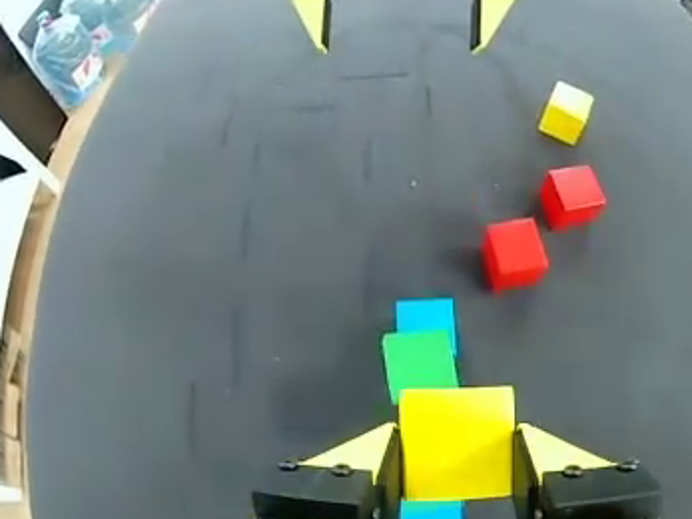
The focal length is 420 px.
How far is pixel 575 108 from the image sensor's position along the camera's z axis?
0.829 ft

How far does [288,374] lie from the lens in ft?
0.812

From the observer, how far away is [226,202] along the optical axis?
30.2 cm

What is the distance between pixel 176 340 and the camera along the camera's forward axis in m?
0.268

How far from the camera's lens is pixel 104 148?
35.6 centimetres

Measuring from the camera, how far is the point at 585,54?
31.4 cm

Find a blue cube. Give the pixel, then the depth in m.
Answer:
[425, 318], 0.216 m

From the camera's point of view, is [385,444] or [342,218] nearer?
[385,444]

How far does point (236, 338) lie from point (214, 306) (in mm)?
28

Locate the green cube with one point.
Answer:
(419,364)

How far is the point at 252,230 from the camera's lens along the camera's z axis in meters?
0.289

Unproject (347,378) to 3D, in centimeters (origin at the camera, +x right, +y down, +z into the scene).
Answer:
(-0.1, 6.9, 24.1)

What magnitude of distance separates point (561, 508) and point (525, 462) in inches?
1.03

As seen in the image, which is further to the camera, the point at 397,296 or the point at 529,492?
the point at 397,296

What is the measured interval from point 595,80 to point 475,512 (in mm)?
355

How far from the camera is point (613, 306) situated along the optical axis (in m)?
0.227

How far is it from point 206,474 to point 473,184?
26.1 cm

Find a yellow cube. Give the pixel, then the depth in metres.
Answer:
(457, 442), 0.101 metres

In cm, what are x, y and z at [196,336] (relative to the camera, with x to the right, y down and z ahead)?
(-10.2, 4.9, 26.7)
